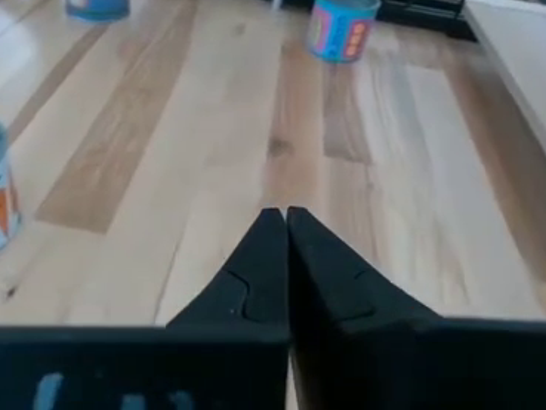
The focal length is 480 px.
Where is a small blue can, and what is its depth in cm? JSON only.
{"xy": [345, 5], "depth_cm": 50.8}
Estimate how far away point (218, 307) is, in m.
0.06
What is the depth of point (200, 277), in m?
0.28
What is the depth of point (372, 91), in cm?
47.0
